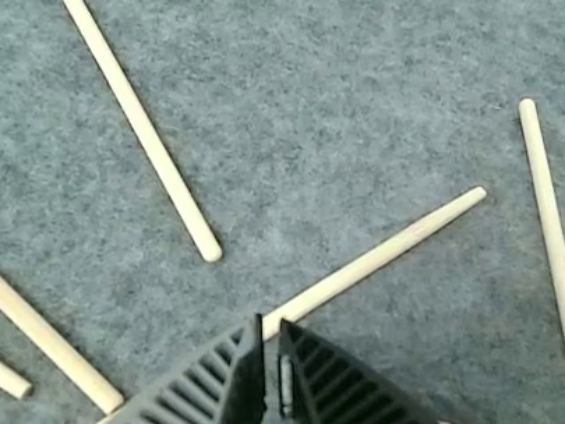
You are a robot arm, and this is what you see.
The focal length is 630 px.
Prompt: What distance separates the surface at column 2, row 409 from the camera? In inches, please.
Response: 6.1

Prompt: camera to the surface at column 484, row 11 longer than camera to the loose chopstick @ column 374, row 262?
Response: yes

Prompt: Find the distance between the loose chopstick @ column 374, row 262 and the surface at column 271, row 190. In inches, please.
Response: 1.5

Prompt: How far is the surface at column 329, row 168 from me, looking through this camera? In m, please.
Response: 0.188

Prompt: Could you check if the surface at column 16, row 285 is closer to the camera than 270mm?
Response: yes

